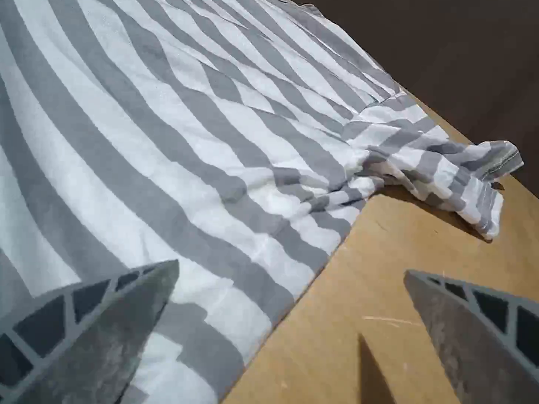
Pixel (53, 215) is 0 mm above the tabletop.
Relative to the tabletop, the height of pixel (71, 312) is 25 mm.
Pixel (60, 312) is 24 mm above the tabletop.
